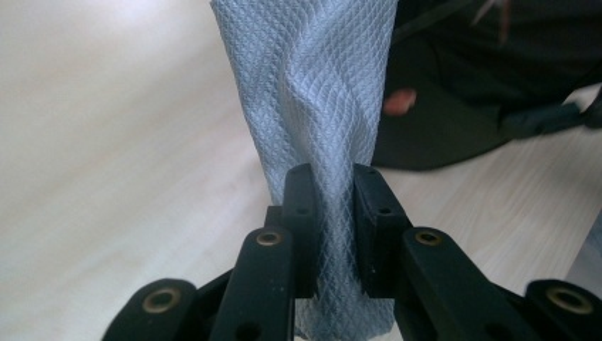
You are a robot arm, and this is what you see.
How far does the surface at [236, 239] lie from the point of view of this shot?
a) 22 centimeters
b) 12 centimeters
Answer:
a) 22 centimeters
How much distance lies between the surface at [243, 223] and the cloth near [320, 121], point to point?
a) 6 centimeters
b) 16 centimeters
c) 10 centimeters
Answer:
b) 16 centimeters
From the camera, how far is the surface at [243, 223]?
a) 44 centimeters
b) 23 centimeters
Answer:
b) 23 centimeters
